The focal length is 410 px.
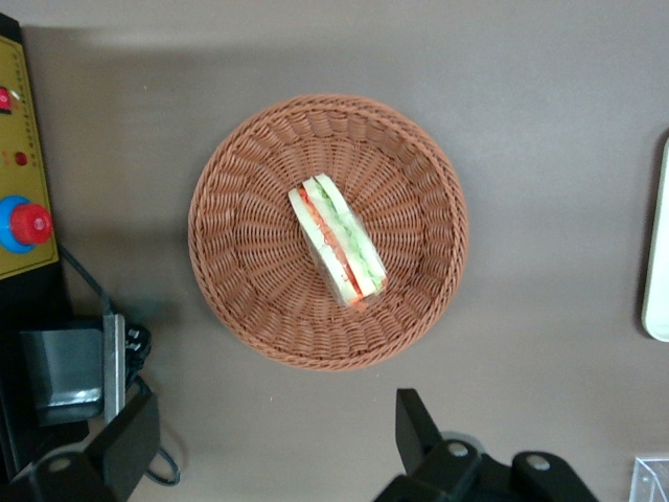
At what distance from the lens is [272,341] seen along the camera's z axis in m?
0.455

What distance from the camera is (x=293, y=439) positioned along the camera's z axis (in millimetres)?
530

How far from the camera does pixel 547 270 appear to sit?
1.598 feet

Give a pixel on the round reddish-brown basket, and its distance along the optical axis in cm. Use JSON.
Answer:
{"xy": [226, 263], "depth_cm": 45.8}

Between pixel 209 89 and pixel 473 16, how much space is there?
0.294 meters

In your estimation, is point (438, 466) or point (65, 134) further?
point (65, 134)

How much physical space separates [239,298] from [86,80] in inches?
11.45

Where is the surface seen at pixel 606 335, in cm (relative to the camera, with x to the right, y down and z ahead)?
(33.8, 9.9, 50.5)

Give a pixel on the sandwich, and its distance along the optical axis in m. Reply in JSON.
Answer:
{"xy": [337, 243], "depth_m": 0.386}

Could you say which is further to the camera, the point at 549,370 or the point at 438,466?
the point at 549,370

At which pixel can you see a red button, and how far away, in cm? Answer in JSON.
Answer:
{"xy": [16, 224], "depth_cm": 38.5}

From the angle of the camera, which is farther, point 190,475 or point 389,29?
point 190,475

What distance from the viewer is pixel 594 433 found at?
533mm

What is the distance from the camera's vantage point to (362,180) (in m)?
0.444

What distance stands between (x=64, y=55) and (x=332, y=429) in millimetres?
535

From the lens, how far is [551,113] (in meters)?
0.451

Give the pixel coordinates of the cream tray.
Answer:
(659, 263)

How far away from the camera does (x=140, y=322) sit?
1.623 ft

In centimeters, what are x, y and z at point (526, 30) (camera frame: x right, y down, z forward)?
(20.3, -24.3, 43.3)

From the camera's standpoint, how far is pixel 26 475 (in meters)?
0.096

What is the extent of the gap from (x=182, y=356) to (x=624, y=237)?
556 millimetres
